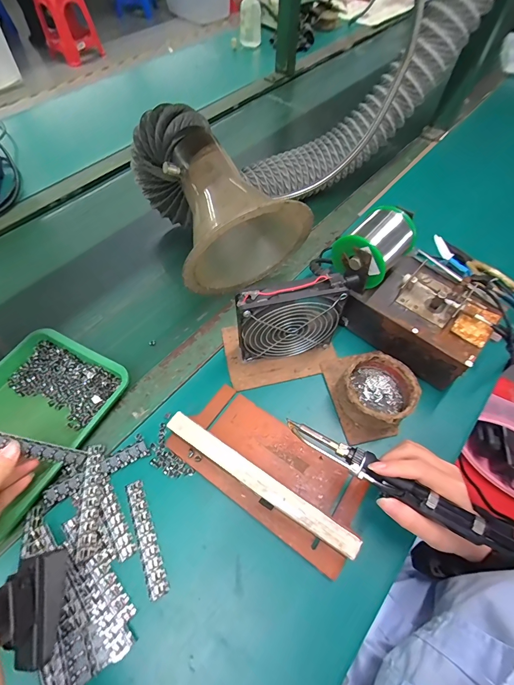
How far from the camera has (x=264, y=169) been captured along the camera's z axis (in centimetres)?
53.7

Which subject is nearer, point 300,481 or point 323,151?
point 300,481

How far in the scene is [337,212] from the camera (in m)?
0.599

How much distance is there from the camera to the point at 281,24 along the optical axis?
2.656 feet

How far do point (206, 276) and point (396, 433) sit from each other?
30.9 cm

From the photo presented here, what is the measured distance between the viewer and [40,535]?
31.8 centimetres

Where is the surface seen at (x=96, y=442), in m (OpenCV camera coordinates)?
(-0.187, 0.116, 0.375)

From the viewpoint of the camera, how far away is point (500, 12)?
541 millimetres

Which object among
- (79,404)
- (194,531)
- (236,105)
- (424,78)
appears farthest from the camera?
(236,105)

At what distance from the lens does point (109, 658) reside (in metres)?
0.275

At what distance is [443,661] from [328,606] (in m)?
0.096

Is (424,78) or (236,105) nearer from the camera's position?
(424,78)

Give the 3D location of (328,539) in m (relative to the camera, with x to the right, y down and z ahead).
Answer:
(0.065, 0.179, 0.294)

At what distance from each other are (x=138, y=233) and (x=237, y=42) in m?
0.811

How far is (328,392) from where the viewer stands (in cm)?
40.9

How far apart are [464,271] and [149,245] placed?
1.698 ft

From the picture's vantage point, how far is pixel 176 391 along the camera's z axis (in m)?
0.413

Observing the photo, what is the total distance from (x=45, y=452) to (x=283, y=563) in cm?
26.2

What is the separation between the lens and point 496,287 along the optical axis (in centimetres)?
47.2

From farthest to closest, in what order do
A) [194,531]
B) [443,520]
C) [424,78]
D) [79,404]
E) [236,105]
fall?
[236,105] > [424,78] > [79,404] > [194,531] > [443,520]

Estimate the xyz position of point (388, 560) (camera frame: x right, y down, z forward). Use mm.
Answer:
(128, 212, 314)

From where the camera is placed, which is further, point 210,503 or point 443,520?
point 210,503

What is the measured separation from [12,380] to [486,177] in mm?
809
